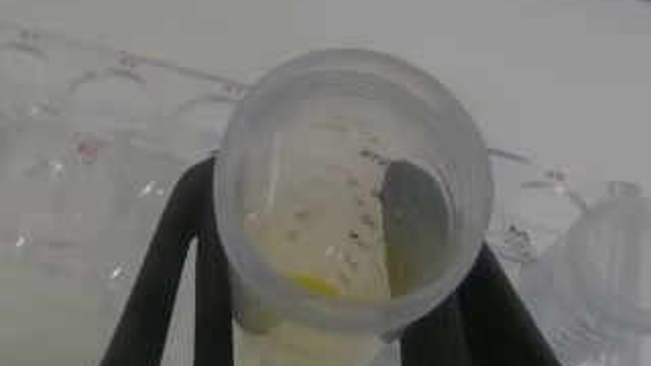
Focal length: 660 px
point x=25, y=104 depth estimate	28.8 cm
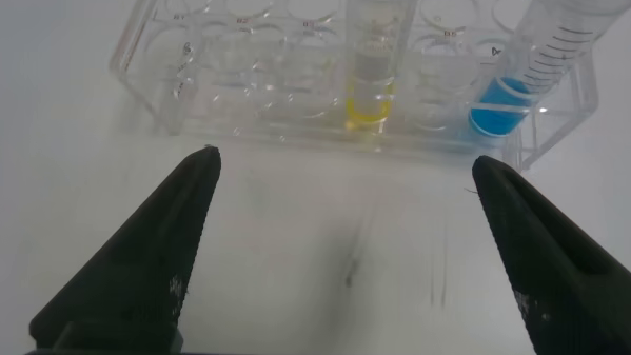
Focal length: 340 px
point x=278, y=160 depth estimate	23.2 cm
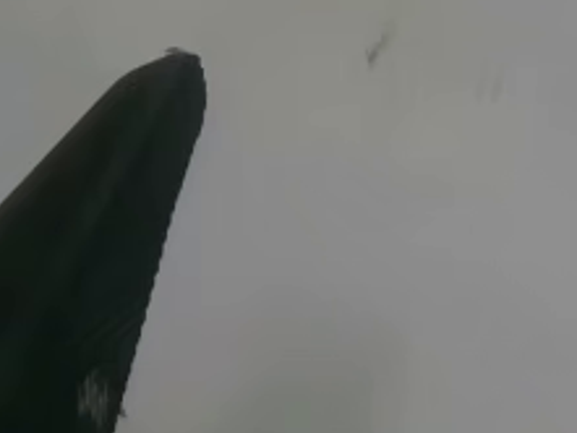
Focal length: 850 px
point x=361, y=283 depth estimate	32.0 cm
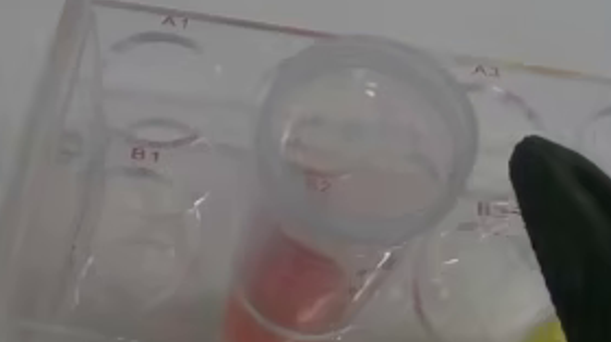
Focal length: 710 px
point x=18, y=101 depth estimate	22.6 cm
